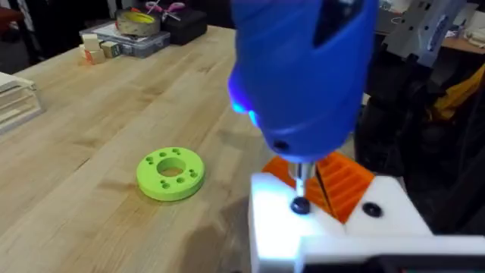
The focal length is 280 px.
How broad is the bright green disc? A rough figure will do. 0.09 m.
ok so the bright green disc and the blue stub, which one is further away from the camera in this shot The bright green disc.
